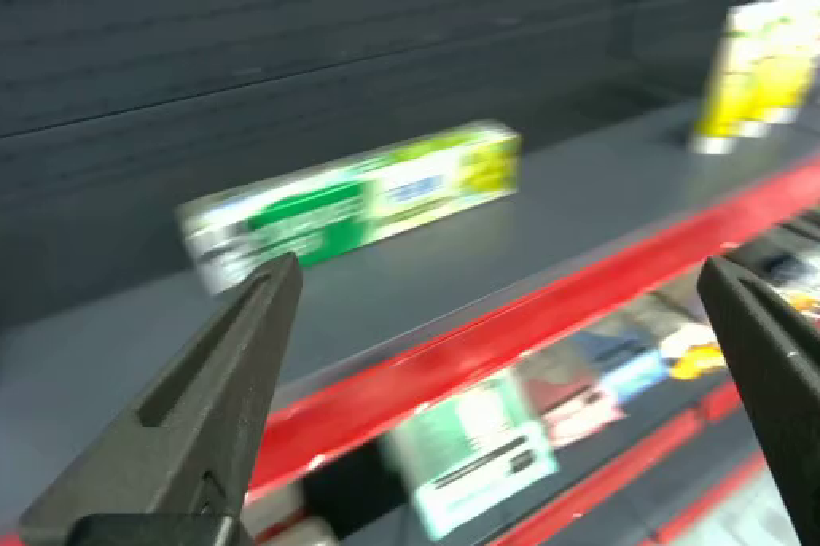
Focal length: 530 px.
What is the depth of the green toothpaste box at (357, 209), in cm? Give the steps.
True size ≈ 6.1 cm
Opposite edges: (342, 158), (367, 243)
Size in the image = sqrt((367 - 342)^2 + (243 - 158)^2) = 89 px
Distance from the camera = focal length * true size / size in the image = 530 * 6.1 / 89 = 36.3 cm
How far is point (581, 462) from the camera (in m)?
0.716
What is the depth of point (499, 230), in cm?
38.7
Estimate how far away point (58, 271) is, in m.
0.381
